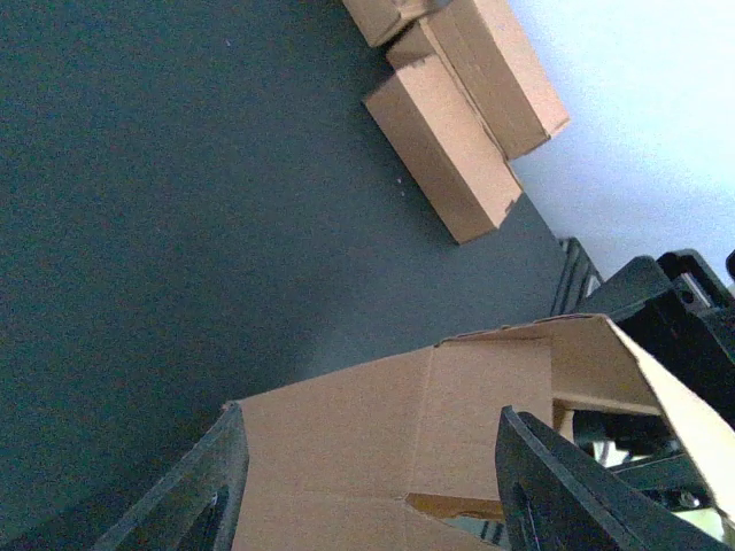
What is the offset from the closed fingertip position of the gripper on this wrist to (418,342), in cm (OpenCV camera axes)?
(4.4, 2.5, 31.3)

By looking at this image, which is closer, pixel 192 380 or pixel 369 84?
pixel 192 380

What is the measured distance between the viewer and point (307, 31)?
0.436 metres

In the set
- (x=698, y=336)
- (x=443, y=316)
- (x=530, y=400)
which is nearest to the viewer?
(x=530, y=400)

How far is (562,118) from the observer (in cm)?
52.8

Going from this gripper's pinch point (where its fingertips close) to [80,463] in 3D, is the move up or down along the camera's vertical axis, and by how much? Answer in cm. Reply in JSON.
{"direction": "down", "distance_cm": 6.0}

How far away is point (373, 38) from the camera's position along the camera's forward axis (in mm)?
492

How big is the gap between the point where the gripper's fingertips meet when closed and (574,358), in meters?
0.072

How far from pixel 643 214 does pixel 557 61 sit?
251 mm

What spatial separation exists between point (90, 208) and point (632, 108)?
59.9 cm

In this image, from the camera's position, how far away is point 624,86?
21.53 inches

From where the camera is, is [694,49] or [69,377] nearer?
[69,377]

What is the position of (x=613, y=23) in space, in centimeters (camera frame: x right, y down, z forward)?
(28.1, -29.3, 51.2)

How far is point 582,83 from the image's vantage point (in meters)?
0.562

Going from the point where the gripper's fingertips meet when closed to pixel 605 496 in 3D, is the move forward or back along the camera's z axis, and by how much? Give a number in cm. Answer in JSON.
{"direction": "back", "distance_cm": 3.7}

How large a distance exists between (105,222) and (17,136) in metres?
0.063

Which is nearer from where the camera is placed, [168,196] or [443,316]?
[168,196]

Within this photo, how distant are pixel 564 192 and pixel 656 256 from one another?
0.170 meters

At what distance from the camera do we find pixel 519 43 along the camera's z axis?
51.0cm

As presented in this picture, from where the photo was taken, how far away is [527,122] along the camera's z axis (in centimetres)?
49.1

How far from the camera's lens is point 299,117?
39.4 cm

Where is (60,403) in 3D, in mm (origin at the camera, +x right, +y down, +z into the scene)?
(-156, 63, 226)

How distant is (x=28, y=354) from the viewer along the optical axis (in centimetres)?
22.3

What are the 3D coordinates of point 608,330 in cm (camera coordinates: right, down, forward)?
(6.3, 1.3, 11.8)

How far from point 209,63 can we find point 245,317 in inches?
7.95

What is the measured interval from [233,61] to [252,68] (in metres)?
0.016

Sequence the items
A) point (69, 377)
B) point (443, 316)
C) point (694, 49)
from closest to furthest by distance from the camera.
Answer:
point (69, 377), point (443, 316), point (694, 49)
